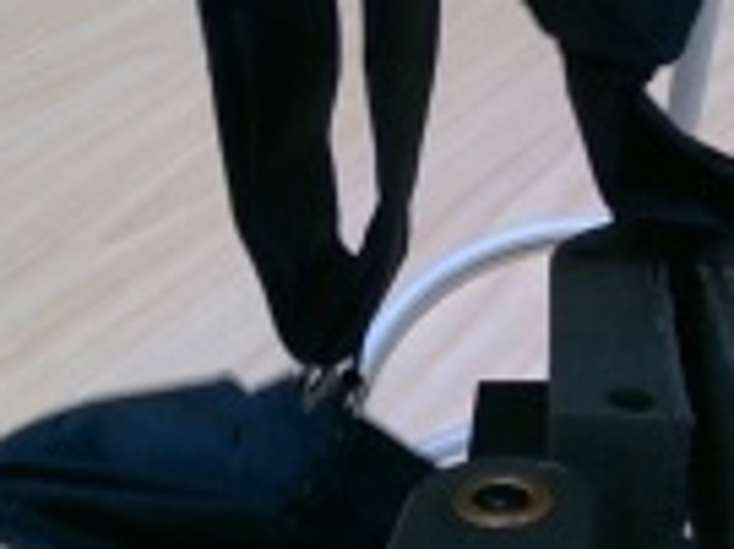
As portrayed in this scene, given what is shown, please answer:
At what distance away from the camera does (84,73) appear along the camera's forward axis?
363 millimetres

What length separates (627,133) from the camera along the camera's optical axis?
110 mm

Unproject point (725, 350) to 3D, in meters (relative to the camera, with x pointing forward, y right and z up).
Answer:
(0.089, 0.028, -0.006)

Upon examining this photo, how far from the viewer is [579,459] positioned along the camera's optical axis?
0.273 feet

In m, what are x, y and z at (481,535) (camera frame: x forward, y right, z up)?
(0.073, 0.007, -0.016)

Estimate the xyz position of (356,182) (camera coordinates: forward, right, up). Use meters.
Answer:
(0.330, -0.001, 0.025)

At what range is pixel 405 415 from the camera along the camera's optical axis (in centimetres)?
28.0

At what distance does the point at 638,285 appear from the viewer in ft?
0.346

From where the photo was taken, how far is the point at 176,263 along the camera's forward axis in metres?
0.315

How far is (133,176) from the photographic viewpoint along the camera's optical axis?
336 mm

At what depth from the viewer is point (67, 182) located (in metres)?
0.336

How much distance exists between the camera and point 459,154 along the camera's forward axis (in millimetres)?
334
